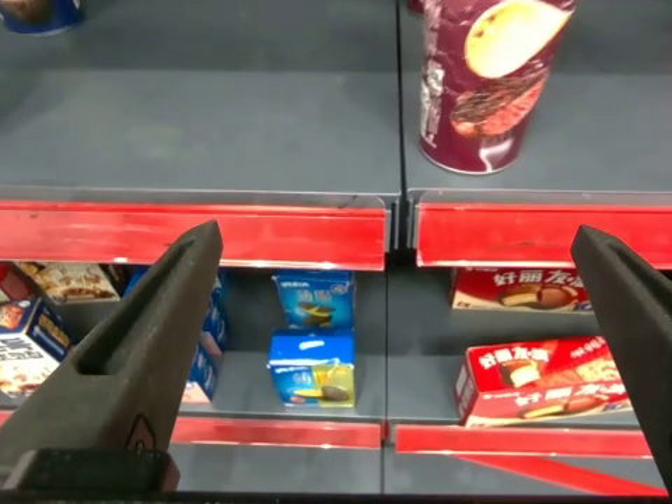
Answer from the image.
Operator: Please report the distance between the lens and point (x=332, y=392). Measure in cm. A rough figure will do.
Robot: I'd estimate 57 cm.
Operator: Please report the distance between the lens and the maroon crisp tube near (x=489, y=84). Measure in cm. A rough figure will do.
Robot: I'd estimate 23 cm.
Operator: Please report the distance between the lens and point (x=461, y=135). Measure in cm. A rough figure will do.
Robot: I'd estimate 26 cm.
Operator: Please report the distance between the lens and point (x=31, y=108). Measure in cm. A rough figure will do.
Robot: I'd estimate 36 cm.
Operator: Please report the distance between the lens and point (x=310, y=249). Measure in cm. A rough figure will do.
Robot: I'd estimate 29 cm.
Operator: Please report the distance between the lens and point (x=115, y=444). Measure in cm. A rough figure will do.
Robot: I'd estimate 7 cm.
